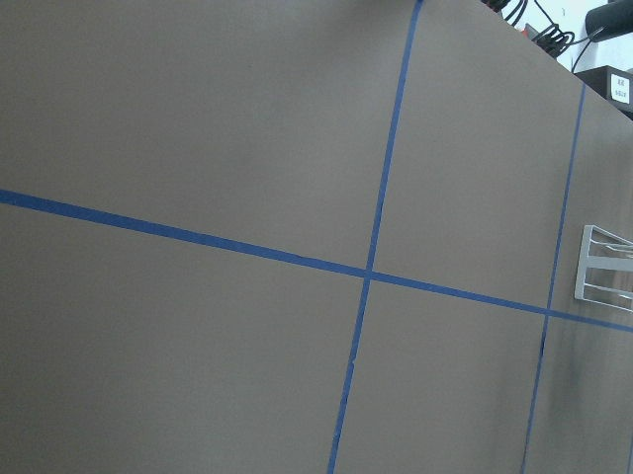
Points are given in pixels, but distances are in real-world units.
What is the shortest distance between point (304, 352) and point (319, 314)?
0.043 meters

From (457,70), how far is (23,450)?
24.42 inches

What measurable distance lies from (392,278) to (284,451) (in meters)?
0.229

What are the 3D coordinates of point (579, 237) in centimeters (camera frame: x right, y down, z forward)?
(45.5, -0.4, 79.8)

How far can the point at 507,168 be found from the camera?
2.223 feet

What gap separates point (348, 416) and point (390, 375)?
0.073m

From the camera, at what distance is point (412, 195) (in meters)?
0.573

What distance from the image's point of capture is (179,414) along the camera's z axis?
16.55 inches

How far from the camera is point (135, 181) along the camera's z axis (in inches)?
15.41

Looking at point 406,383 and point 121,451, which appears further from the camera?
point 406,383

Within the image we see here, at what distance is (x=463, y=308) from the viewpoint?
2.081ft

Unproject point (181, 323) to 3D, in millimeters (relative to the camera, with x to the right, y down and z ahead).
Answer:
(-123, 76, 418)

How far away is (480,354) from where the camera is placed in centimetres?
65.9

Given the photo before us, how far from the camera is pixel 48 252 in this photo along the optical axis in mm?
358

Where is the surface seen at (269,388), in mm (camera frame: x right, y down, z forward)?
(-49, 153, 472)

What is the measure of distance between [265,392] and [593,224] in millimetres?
680

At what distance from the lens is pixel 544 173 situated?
73.0cm

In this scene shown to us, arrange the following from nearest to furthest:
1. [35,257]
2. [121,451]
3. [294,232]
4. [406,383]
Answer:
[35,257] < [121,451] < [294,232] < [406,383]

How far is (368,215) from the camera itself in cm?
53.5

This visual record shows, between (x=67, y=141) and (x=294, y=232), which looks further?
(x=294, y=232)

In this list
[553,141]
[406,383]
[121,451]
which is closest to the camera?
[121,451]

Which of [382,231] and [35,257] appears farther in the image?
[382,231]

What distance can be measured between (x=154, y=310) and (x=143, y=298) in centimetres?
1.5
